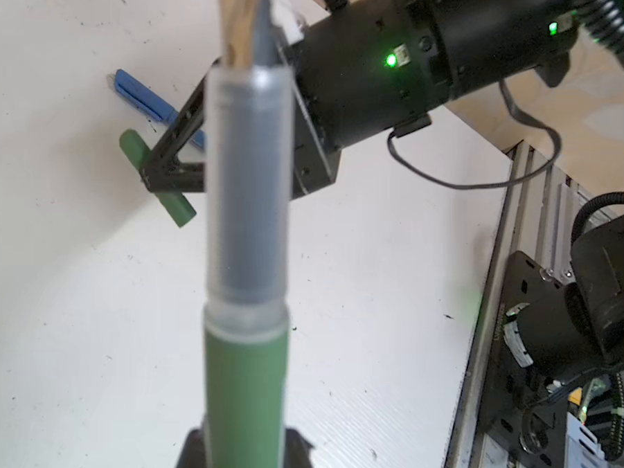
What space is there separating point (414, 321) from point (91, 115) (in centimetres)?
30.7

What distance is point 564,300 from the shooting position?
1.334 feet

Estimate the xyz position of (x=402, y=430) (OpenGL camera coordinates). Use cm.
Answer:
(6.0, -12.8, -35.1)

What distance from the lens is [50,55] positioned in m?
0.35

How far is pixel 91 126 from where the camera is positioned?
13.27 inches

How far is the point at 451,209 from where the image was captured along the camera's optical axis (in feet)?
1.68

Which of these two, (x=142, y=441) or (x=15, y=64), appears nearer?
(x=142, y=441)

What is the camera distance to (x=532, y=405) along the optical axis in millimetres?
404

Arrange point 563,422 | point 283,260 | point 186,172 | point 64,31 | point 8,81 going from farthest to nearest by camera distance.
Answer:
point 563,422 > point 64,31 > point 8,81 > point 186,172 > point 283,260

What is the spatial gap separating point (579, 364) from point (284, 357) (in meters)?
0.40

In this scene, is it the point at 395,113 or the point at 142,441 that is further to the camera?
the point at 142,441

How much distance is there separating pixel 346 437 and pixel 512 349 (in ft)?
0.59

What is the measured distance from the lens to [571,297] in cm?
40.6

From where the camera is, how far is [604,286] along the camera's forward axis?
36.3 cm

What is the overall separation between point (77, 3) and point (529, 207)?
538 mm

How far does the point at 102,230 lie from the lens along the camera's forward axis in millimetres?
302

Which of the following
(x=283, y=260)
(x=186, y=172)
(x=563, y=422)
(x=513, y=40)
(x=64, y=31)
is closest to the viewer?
(x=283, y=260)

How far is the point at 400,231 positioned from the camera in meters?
0.46

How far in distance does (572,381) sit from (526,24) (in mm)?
316

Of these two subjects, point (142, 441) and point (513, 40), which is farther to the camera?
point (142, 441)

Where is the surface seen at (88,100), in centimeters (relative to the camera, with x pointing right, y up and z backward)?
(-18.1, 10.2, -34.6)

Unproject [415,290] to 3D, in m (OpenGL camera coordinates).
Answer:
(0.086, -0.044, -0.427)

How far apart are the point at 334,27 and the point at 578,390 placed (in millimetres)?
412
